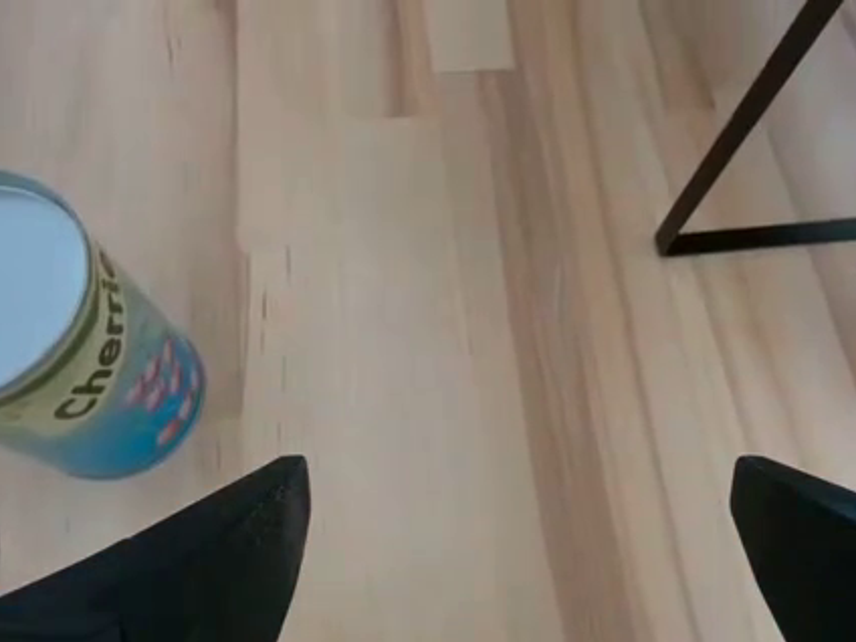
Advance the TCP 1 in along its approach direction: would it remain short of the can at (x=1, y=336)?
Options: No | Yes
Yes
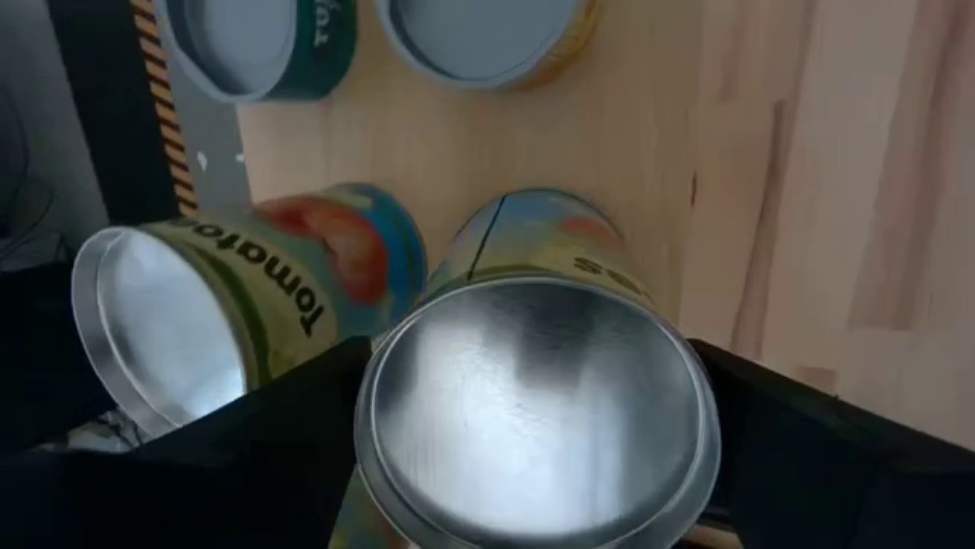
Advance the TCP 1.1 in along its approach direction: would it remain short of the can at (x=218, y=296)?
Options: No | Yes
No
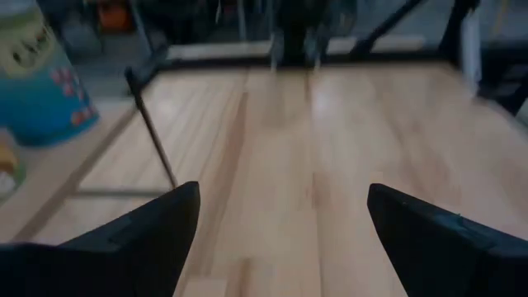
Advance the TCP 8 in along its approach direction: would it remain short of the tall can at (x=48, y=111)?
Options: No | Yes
No
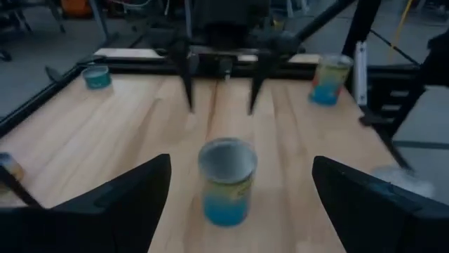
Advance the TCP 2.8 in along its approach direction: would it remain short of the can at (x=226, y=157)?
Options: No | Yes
Yes
